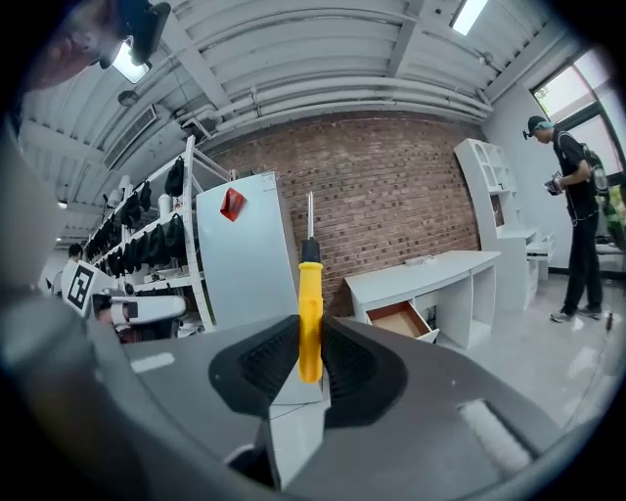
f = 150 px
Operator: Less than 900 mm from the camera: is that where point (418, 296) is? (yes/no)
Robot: No
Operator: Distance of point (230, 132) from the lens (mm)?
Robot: About 1337 mm
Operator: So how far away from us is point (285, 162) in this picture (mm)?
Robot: About 1381 mm
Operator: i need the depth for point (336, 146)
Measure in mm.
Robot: About 1356 mm
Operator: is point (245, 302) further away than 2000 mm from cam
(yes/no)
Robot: No
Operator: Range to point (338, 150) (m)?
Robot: About 1.355 m
